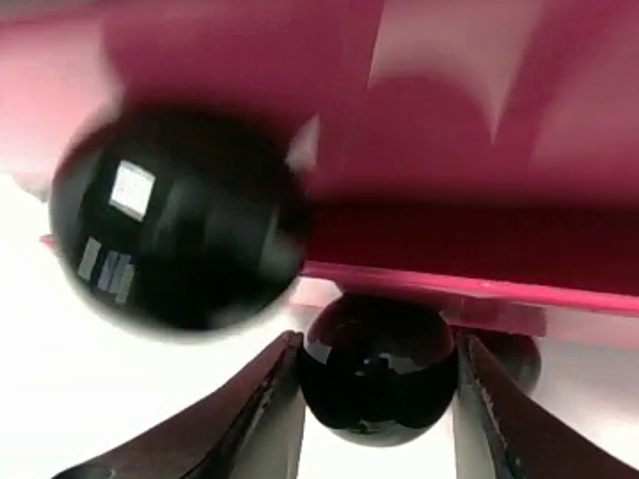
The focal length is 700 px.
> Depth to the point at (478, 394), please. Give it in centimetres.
~10.6 cm.
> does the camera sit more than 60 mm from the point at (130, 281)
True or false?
True.
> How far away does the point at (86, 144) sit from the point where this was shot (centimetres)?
~9.5 cm.
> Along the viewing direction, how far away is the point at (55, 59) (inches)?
~3.6 in.
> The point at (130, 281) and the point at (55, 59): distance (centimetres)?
~2.9 cm.
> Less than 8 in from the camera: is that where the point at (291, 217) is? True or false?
True.
